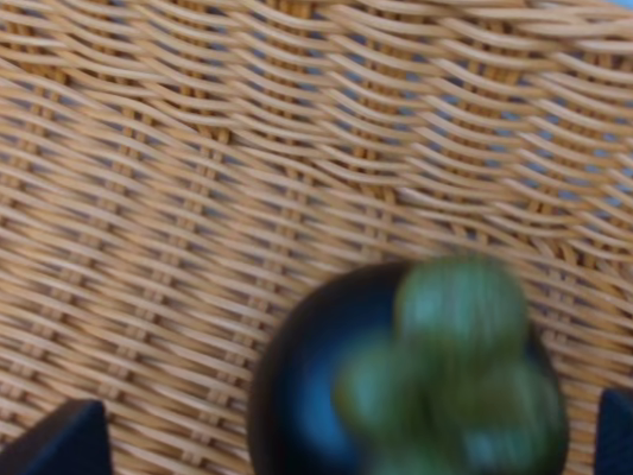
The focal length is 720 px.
What's the distance from my viewpoint to pixel column 539, row 62?
A) 152 millimeters B) 246 millimeters
A)
Camera-wise, pixel column 533, row 51 or pixel column 29, row 168, which is closer?
A) pixel column 533, row 51 B) pixel column 29, row 168
A)
Report the depth value at pixel column 192, row 291.
A) 658 millimeters B) 181 millimeters C) 278 millimeters D) 428 millimeters
B)
how far away is pixel column 234, row 159 from the camera in this shot
A) 318 millimeters B) 191 millimeters
B)
I want to know how far pixel column 187, row 57 is from the camera.
A) 53 millimeters B) 179 millimeters C) 98 millimeters D) 329 millimeters
B)
